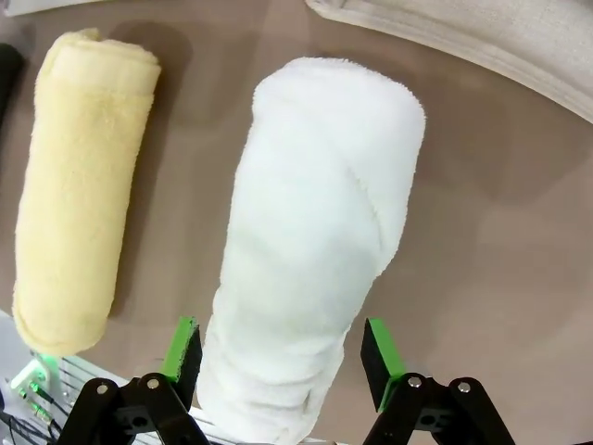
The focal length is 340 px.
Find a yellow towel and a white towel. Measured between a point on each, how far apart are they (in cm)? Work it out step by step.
Yellow towel: pixel (95, 85), depth ≈ 14.3 cm
White towel: pixel (328, 164), depth ≈ 12.6 cm
Offset in the image plane ≈ 12.6 cm
Depth offset = 14.3 − 12.6 = 1.7 cm
Distance = √(offset in the image plane² + depth offset²) = √(12.6² + 1.7²) = 12.7 cm
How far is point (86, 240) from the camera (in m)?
0.18
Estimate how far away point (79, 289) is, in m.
0.18
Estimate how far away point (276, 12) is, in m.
0.18
